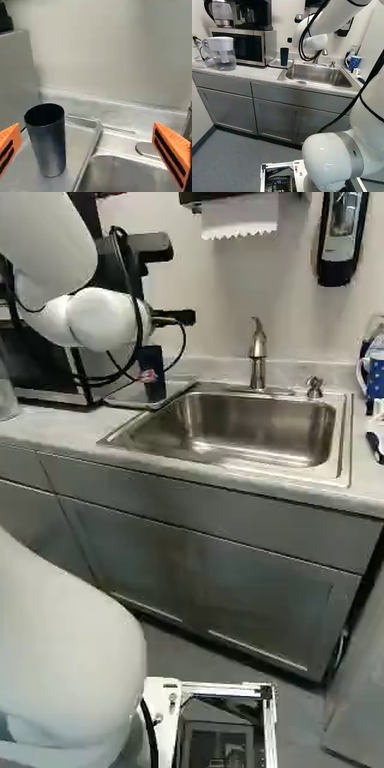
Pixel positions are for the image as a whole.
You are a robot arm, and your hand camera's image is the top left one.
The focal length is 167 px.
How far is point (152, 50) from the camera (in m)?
0.467
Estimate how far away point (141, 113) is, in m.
0.537
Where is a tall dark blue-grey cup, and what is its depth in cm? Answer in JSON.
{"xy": [47, 140], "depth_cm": 35.2}
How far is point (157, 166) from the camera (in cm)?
44.4
